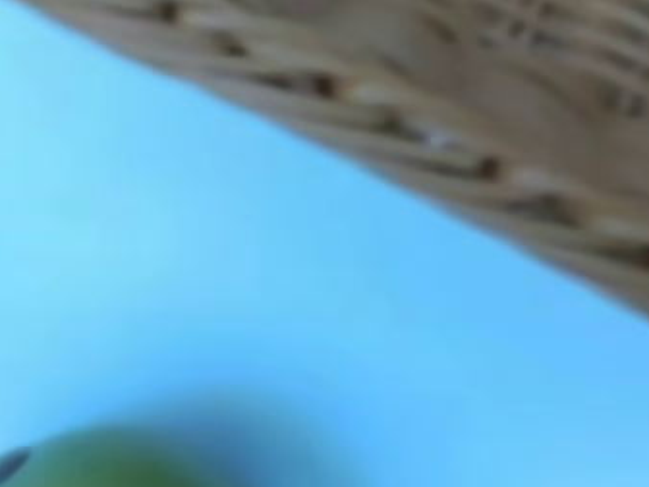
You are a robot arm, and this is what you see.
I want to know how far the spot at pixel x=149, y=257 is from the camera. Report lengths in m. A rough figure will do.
0.24 m
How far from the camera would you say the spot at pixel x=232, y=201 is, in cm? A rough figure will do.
24 cm
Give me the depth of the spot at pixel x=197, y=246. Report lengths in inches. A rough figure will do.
9 in
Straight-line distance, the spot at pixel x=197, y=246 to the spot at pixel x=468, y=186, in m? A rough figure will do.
0.09 m
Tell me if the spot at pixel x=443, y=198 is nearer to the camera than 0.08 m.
no
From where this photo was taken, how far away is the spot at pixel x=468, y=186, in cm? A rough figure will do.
16 cm
